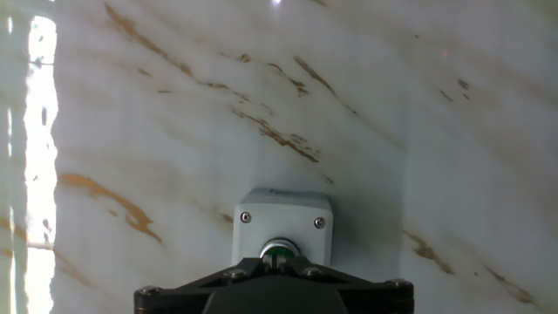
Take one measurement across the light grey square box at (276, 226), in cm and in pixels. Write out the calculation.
Real size ≈ 6.8 cm
Endpoints: (234, 226), (332, 227)
Size in pixels = sqrt((332 - 234)^2 + (227 - 226)^2) = 98 px
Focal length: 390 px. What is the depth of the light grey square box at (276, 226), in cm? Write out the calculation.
Distance = focal length * real size / size in pixels = 390 * 6.8 / 98 = 27.1 cm
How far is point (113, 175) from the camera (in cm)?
34.6
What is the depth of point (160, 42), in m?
0.34
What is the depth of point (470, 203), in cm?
32.8
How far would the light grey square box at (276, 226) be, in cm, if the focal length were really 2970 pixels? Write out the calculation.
Distance = focal length * real size / size in pixels = 2970 * 6.8 / 98 = 206.1 cm
